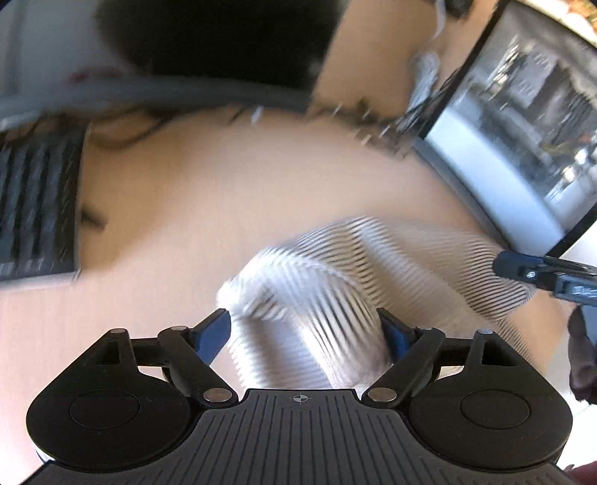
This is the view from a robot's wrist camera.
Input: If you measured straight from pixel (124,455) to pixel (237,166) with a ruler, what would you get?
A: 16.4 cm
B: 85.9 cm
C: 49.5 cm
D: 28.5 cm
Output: D
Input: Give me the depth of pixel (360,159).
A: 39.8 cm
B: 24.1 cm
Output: A
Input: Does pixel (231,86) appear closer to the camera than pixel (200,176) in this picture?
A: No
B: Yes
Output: B
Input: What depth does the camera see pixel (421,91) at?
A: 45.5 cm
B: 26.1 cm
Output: A
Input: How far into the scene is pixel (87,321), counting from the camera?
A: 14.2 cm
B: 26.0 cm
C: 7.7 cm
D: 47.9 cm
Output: A
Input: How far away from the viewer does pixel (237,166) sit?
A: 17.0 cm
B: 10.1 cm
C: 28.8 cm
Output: C
